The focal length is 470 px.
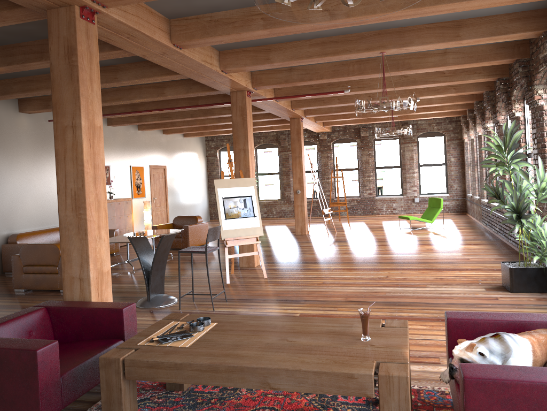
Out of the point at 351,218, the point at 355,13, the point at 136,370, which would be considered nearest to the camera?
the point at 355,13

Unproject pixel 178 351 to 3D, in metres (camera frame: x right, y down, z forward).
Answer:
(-0.56, 0.99, 2.79)

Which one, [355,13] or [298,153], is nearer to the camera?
[355,13]

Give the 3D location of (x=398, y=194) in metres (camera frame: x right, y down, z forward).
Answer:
(4.41, 0.38, 16.66)

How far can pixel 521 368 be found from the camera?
2.20m

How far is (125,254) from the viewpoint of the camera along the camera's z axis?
34.9 ft

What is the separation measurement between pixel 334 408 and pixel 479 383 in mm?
1247

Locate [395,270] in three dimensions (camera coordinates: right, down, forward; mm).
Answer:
(1902, 1358, 7406)

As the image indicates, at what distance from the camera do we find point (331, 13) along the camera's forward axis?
243 centimetres

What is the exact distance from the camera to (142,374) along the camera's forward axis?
269 centimetres

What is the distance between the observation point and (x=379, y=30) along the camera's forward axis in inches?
242

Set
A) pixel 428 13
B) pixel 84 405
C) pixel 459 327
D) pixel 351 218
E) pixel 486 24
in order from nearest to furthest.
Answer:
pixel 459 327 < pixel 84 405 < pixel 428 13 < pixel 486 24 < pixel 351 218

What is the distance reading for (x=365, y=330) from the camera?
2802 millimetres

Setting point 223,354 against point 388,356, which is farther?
point 223,354

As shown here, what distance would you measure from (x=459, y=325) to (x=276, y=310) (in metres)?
2.84

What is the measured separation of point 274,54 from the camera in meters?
6.55

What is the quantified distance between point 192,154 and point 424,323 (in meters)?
13.4

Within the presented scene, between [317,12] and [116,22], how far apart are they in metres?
2.74

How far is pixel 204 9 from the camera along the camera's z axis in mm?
5089

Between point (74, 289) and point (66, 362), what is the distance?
3.06 ft

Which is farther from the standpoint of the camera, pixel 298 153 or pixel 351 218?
pixel 351 218

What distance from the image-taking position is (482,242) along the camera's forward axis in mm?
9756

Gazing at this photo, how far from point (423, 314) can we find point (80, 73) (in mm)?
4137
